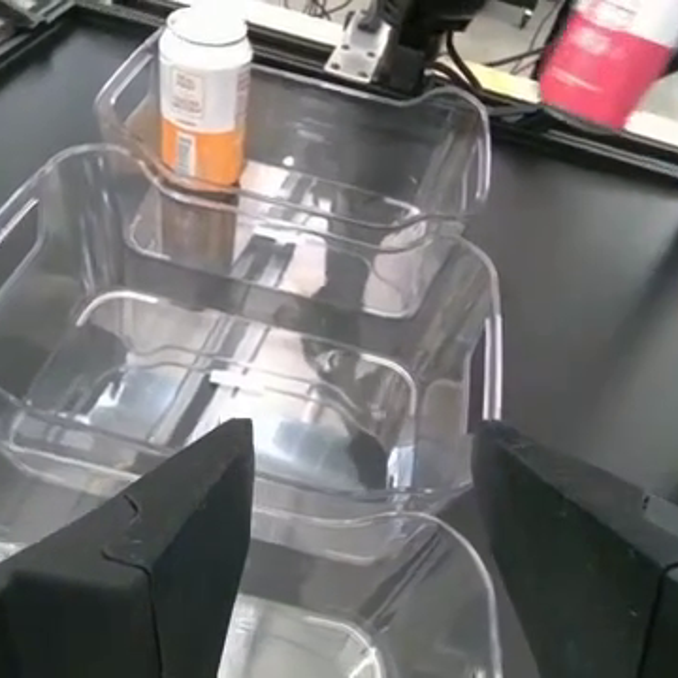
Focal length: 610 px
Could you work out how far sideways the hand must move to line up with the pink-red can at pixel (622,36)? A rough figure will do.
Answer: Laterally, the pink-red can at pixel (622,36) lies away from the gripper tips by 16 centimeters right.
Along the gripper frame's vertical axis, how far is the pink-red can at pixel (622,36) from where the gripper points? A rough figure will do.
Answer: The up/down move of the end effector in its own frame that lines it up with the pink-red can at pixel (622,36) is 10 centimeters up.
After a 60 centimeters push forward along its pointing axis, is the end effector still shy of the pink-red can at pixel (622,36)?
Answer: no
